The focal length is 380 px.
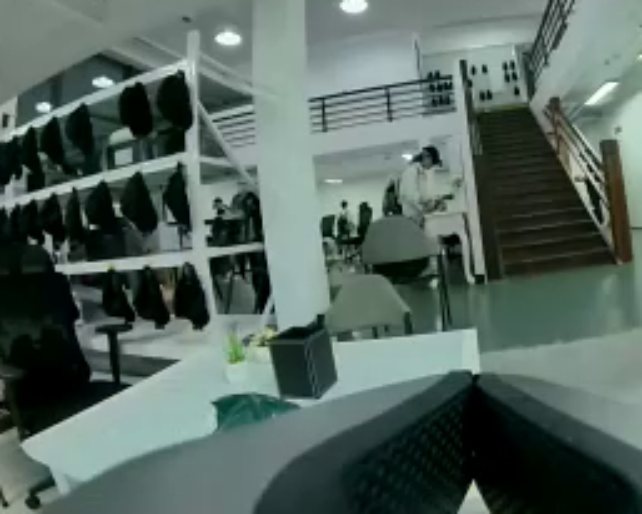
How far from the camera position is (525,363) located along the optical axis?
1.732 meters

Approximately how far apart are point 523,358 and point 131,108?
2235mm

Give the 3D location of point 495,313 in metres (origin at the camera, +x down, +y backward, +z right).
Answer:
(0.434, -2.487, 1.200)

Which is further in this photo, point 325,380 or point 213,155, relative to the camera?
point 213,155

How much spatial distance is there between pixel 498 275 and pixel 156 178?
2.915 meters

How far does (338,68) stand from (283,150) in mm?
5591

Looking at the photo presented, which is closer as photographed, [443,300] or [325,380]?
[325,380]

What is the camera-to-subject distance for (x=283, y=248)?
79.01 inches

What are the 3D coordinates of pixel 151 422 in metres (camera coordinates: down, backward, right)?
(0.310, -0.732, -0.331)

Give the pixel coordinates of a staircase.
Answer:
(525, 188)

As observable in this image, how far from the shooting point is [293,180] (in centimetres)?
196.8

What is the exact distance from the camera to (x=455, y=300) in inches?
115.36

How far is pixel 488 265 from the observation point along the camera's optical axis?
3338 mm

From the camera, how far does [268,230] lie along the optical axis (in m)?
2.027

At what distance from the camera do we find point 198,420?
71.6 centimetres

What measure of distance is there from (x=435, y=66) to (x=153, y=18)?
480.8cm

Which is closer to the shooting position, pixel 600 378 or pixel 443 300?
pixel 600 378

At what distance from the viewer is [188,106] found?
1586mm
